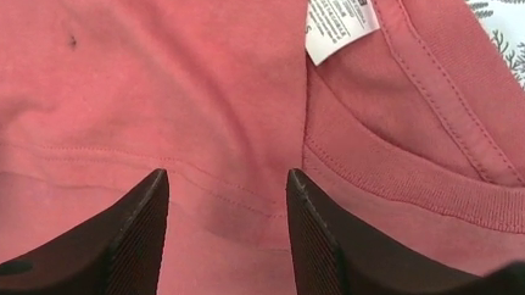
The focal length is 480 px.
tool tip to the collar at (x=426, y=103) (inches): 3.2
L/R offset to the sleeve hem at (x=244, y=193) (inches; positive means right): +0.3
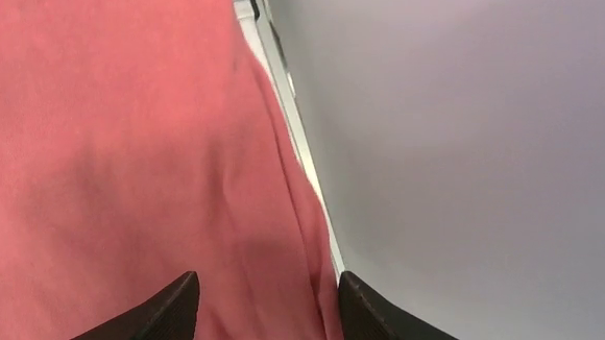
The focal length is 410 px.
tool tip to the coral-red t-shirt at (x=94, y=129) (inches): 3.7
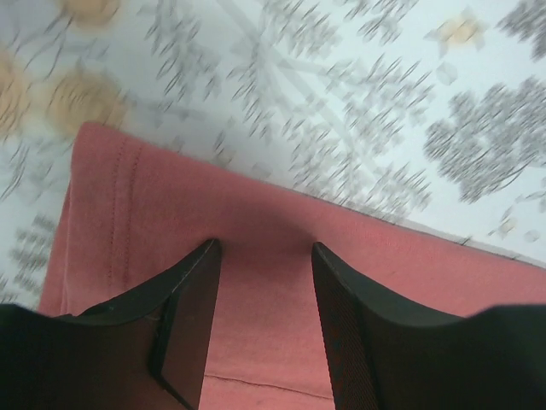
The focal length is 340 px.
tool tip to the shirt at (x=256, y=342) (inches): 2.1
